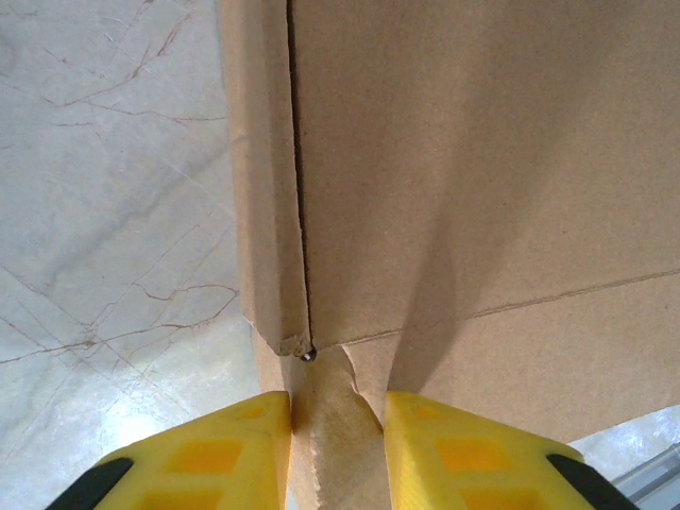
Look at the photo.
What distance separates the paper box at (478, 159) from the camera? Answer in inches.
3.5 inches
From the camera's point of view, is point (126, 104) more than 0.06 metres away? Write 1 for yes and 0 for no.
1
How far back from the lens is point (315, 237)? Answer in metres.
0.077 metres
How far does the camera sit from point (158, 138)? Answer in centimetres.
10.9 centimetres
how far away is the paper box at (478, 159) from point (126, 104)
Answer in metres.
0.086 metres
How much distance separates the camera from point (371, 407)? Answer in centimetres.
8.9 centimetres
